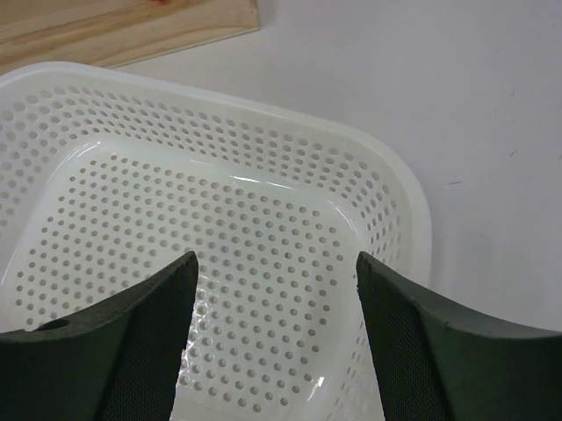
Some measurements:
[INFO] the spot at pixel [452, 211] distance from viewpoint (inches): 11.7
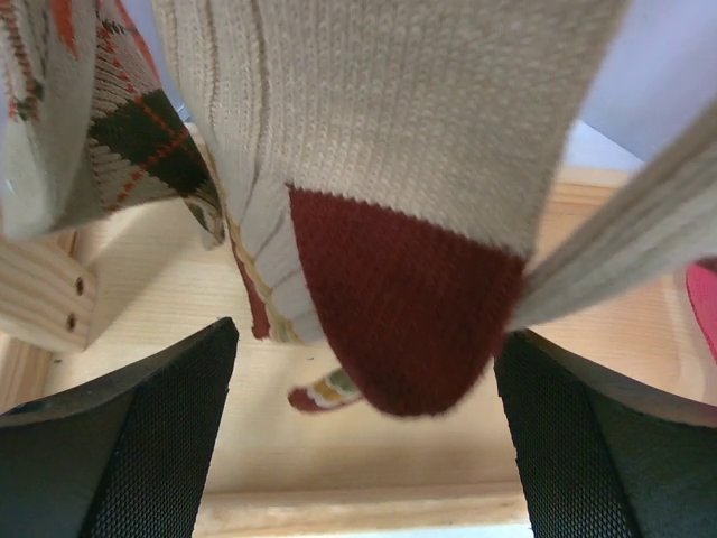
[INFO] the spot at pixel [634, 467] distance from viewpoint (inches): 2.7
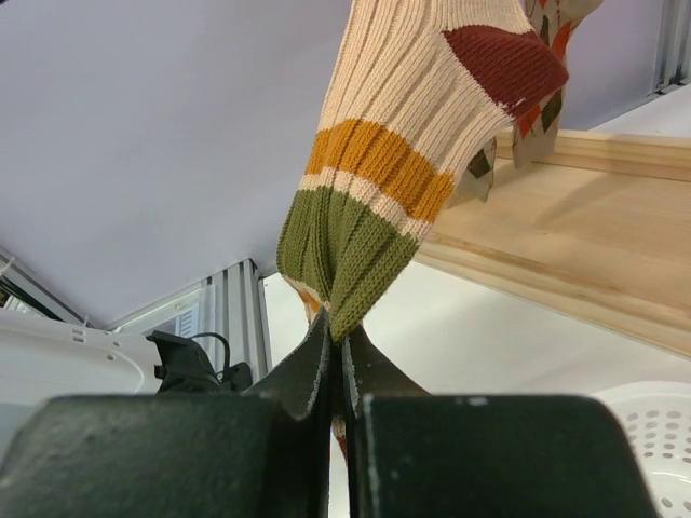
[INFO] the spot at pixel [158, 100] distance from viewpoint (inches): 20.5
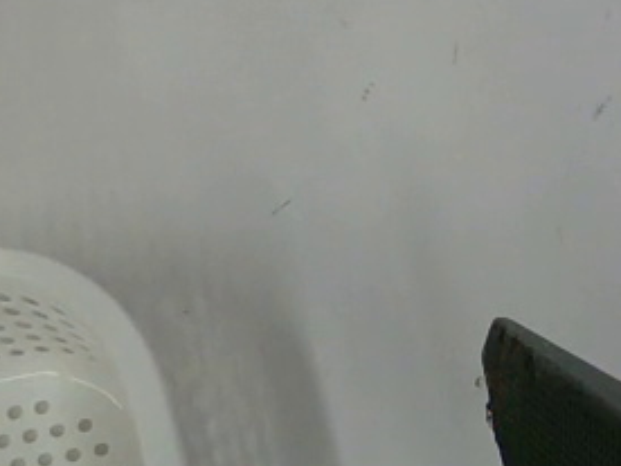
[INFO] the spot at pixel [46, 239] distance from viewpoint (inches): 15.0
